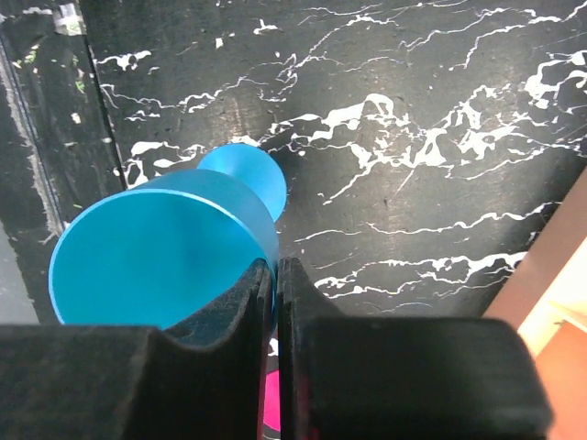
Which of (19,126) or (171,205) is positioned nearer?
(171,205)

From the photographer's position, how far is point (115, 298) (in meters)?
0.163

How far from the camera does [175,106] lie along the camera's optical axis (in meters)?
0.272

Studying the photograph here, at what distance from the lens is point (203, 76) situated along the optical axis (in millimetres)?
265

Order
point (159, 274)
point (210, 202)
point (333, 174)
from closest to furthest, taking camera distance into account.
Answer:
1. point (210, 202)
2. point (159, 274)
3. point (333, 174)

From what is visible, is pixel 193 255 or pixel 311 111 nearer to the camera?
pixel 193 255

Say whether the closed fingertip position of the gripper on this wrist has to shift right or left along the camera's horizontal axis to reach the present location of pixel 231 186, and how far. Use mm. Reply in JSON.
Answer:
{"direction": "left", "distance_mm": 18}

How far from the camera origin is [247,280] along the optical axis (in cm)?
11.1

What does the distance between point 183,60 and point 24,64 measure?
0.126m

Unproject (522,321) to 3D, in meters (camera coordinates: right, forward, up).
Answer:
(0.166, 0.260, -0.071)

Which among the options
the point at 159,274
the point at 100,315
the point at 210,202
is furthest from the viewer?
the point at 159,274

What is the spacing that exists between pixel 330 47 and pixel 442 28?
0.251ft

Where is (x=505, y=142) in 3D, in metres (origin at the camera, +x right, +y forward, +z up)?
(0.155, 0.262, 0.059)

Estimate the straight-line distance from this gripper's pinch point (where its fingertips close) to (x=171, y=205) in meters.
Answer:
0.071

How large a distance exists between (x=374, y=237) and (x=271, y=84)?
14.2 cm

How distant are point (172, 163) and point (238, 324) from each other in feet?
0.772

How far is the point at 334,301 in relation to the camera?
31.0 centimetres

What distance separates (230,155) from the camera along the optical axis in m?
0.270

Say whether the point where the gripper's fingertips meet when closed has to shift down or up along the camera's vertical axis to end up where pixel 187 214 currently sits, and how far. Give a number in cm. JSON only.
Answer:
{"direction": "up", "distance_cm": 2.2}

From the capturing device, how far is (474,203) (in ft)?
0.907

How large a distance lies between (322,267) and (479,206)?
0.132 m

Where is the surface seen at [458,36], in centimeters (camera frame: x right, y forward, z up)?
(11.2, 24.4, 12.8)

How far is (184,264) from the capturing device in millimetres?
194

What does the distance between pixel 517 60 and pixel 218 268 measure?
243 mm

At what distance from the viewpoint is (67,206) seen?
30.3 cm

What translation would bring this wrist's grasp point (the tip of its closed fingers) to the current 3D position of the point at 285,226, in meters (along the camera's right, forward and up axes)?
(0.001, 0.144, 0.014)
